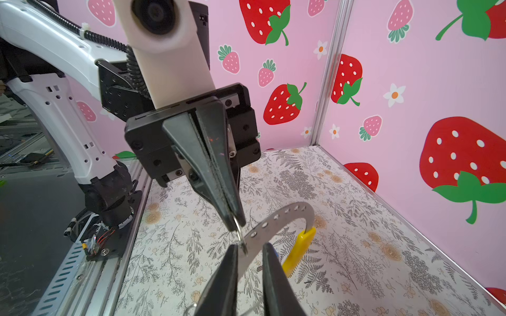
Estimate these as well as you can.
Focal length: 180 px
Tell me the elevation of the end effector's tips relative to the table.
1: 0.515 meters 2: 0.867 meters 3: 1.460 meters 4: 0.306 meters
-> 4
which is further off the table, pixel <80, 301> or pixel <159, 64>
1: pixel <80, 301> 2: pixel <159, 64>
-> 2
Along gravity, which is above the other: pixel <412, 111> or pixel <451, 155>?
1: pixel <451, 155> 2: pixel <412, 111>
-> 2
